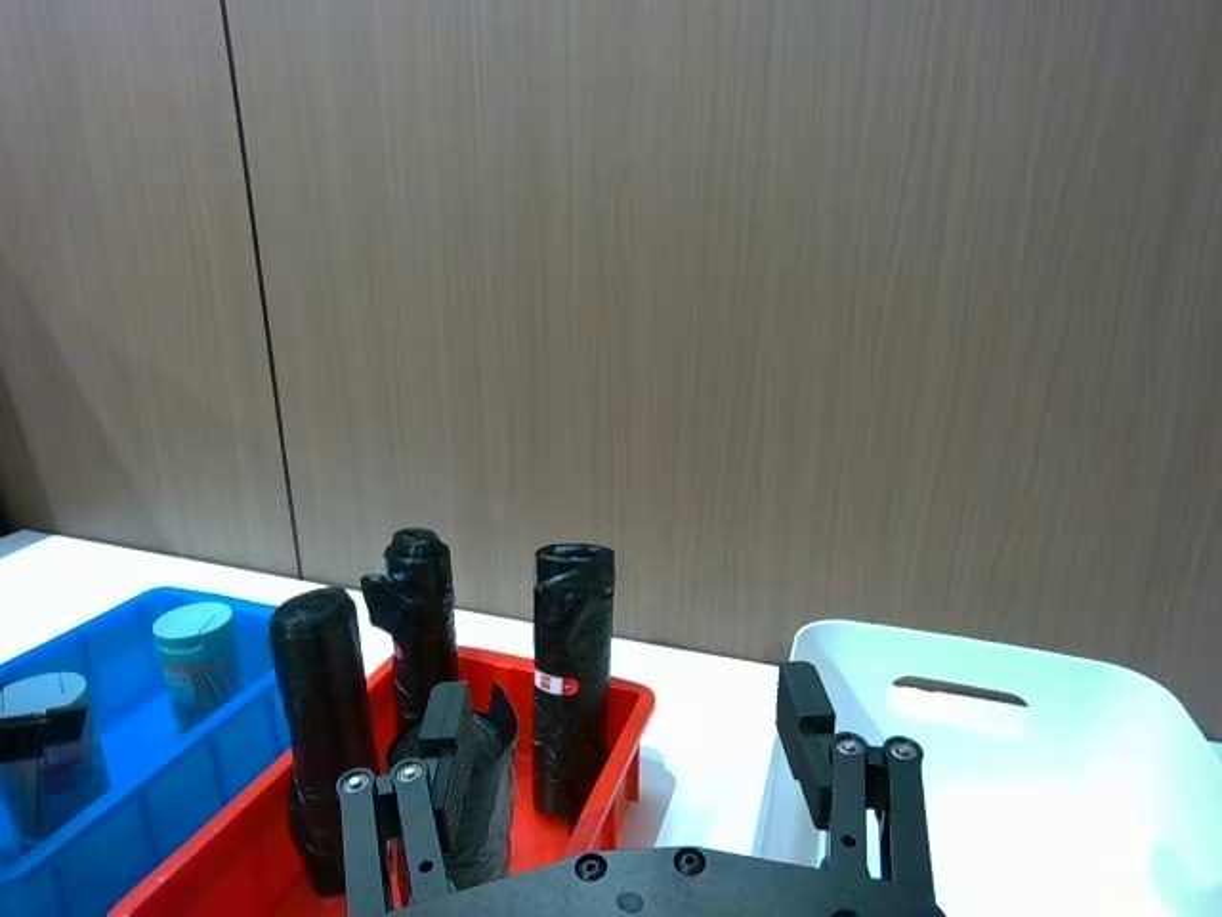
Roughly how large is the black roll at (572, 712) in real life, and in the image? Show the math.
Actual size ≈ 16.1 cm
Edge pixels: (571, 816), (575, 545)
Size in pixels = sqrt((575 - 571)^2 + (816 - 545)^2) = 271 px
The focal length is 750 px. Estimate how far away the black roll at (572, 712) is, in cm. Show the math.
Distance from the camera = focal length * actual size / size in pixels = 750 * 16.1 / 271 = 44.6 cm
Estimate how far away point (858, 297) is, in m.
0.510
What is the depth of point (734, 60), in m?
0.491
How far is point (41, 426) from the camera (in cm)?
78.4
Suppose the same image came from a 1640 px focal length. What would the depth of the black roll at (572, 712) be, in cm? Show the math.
Distance from the camera = focal length * actual size / size in pixels = 1640 * 16.1 / 271 = 97.4 cm
